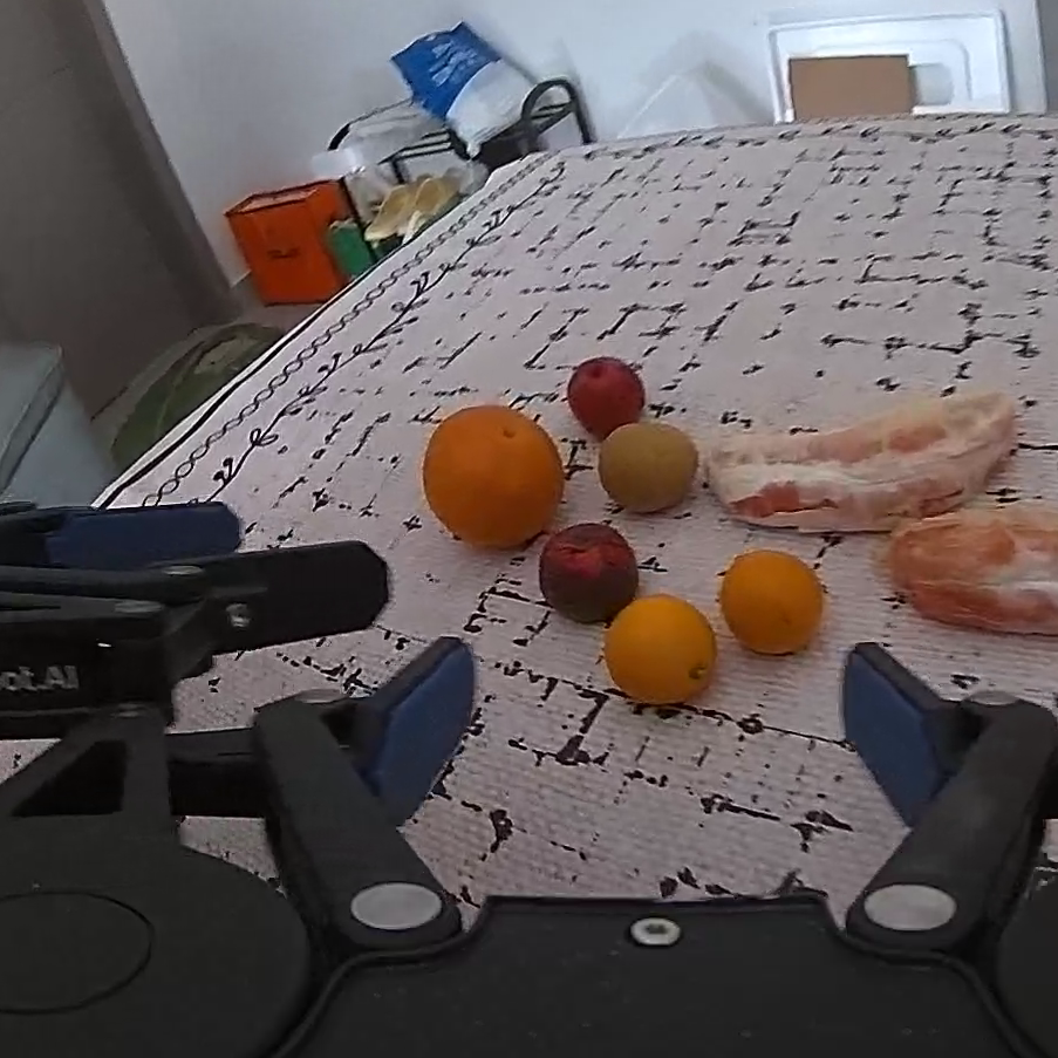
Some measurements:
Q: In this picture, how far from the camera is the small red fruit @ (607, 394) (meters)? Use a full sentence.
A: From the viewpoint of this photo, the small red fruit @ (607, 394) is 0.266m away.
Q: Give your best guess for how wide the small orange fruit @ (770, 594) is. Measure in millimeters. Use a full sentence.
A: The width of the small orange fruit @ (770, 594) is 24mm.
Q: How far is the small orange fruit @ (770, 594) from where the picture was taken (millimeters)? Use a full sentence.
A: The distance from the camera to the small orange fruit @ (770, 594) is 192mm.
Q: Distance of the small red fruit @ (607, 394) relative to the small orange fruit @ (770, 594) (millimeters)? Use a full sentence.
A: The small orange fruit @ (770, 594) and the small red fruit @ (607, 394) are 97mm apart.
